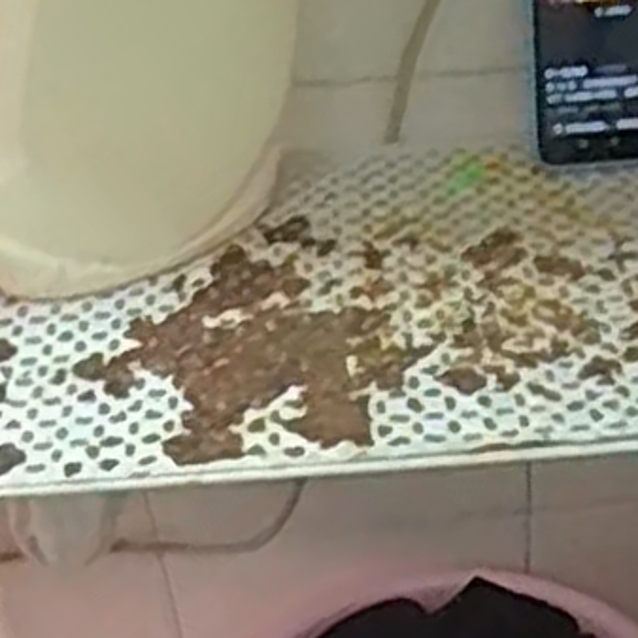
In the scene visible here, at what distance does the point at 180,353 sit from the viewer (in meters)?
0.59

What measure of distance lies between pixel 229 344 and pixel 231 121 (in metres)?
0.11

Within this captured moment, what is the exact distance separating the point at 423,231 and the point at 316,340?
9.8 cm

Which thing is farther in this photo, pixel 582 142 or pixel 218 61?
pixel 582 142

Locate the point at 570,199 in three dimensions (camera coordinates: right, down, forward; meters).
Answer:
(0.126, -0.060, 0.672)

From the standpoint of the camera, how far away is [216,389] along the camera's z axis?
57.1 centimetres

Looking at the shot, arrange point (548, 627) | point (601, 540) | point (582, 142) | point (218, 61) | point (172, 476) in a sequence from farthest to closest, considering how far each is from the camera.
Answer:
point (601, 540) → point (548, 627) → point (582, 142) → point (218, 61) → point (172, 476)

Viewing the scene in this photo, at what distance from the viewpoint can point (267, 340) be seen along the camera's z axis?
1.943ft

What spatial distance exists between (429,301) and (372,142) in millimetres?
157

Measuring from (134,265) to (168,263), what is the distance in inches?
0.63

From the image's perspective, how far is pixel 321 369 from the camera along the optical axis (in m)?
0.57

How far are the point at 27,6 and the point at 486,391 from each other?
0.24 m

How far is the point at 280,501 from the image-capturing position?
2.818 feet

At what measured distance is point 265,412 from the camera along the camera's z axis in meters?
0.55

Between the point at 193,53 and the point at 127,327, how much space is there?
124mm

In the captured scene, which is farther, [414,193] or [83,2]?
[414,193]

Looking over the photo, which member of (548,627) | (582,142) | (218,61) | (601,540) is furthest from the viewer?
(601,540)

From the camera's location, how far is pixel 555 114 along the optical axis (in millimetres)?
674

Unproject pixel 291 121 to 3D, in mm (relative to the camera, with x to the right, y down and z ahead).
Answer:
(-14, -103, 715)

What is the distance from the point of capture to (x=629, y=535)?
3.070ft

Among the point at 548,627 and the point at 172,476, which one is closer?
the point at 172,476

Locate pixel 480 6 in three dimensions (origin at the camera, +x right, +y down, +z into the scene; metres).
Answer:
(0.085, -0.163, 0.710)

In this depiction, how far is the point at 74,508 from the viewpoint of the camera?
2.652 ft
